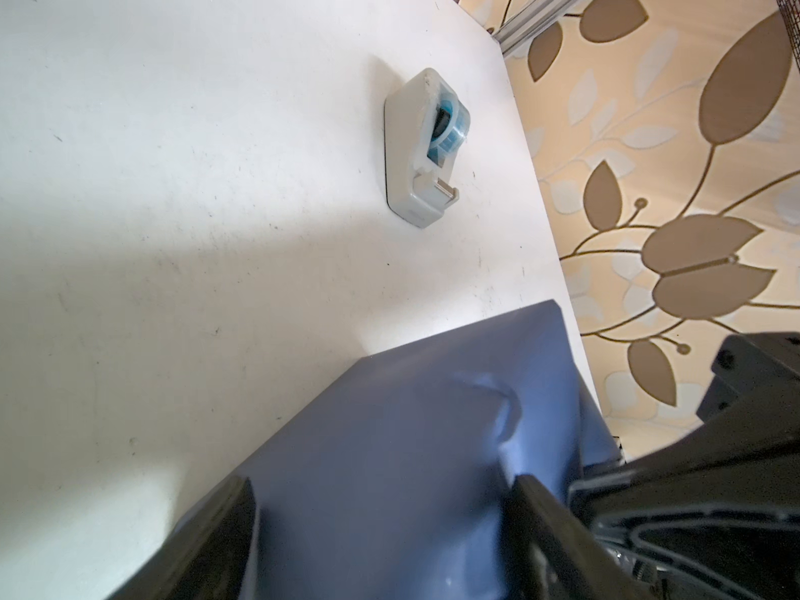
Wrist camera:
How far forward until the jaws are level with the tape dispenser? Report lengths in inches. Roughly is fine. Write numbers in words. nine inches
In the hand cam, gripper up or down to aim squarely at the tape dispenser? up
